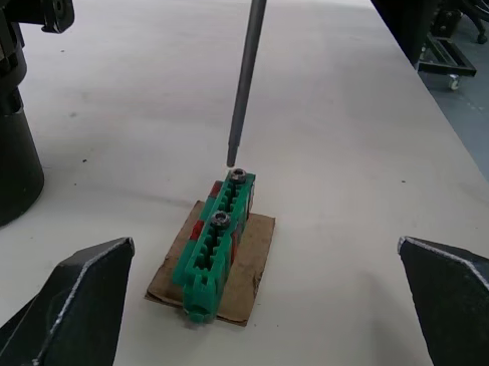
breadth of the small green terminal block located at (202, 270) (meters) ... 0.013
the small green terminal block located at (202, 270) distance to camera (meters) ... 0.100
